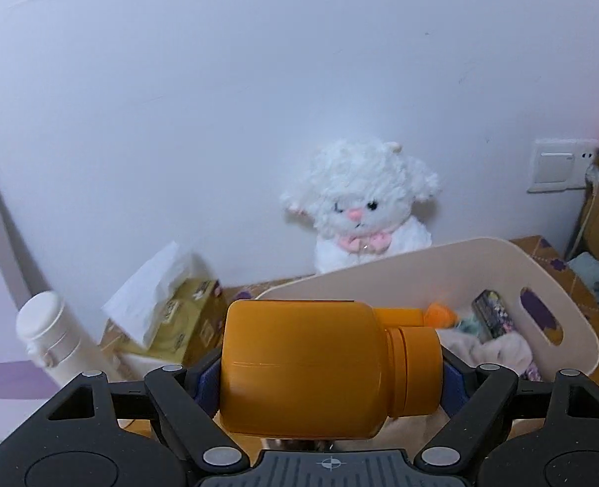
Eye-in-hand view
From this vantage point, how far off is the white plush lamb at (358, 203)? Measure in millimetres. In camera coordinates, the white plush lamb at (358, 203) has a depth of 364 mm.
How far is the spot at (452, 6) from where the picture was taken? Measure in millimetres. The spot at (452, 6) has a depth from the camera of 337 mm.
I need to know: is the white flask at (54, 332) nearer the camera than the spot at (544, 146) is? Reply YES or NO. YES.
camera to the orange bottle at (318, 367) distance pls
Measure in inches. The z-distance from the camera to the orange bottle at (318, 367) is 4.3 in.
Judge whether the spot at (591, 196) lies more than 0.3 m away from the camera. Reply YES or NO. YES.
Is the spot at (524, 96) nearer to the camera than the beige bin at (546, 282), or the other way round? Between the beige bin at (546, 282) and the spot at (524, 96), the one that comes first in depth is the beige bin at (546, 282).
